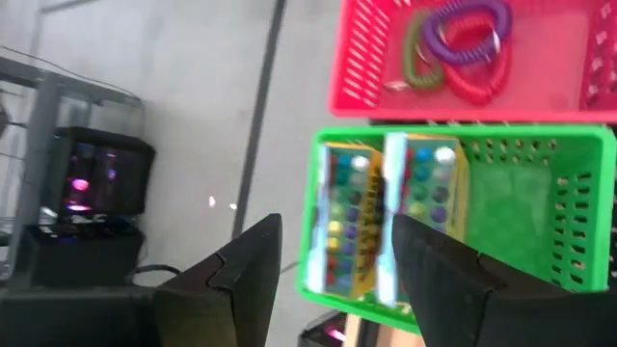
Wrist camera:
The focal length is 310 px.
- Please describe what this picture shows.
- A robot gripper is positioned above a green basket holding two boxes of colourful round items, with a pink basket containing coloured rings beside it.
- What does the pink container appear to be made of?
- It appears to be made of plastic.
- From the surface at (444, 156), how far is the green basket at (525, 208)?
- 104 mm.
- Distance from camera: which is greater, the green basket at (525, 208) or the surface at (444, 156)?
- The green basket at (525, 208).
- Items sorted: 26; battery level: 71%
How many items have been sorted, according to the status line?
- 26 items
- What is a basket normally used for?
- It is normally used for holding, storing or carrying items.
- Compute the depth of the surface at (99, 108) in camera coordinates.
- 2375 mm.
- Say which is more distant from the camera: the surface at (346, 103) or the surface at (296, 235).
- The surface at (296, 235).
